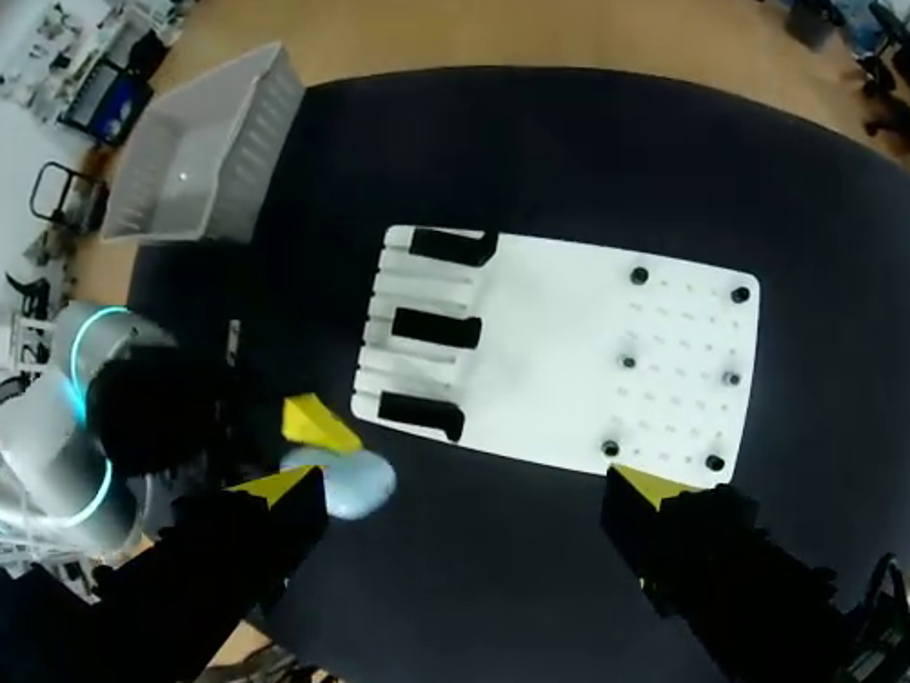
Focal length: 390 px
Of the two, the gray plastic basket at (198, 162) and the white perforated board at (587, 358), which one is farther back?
the gray plastic basket

